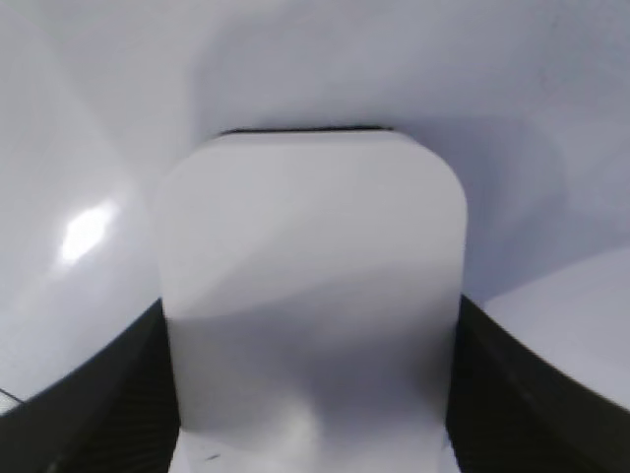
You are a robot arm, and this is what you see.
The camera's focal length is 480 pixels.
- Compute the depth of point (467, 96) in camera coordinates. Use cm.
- ~11.5 centimetres
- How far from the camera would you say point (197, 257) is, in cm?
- ~10.2 centimetres
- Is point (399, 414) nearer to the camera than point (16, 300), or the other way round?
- Point (399, 414)
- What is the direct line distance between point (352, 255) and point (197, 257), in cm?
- ~3.3 centimetres
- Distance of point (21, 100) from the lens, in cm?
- ~12.0 centimetres
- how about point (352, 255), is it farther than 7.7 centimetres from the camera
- Yes
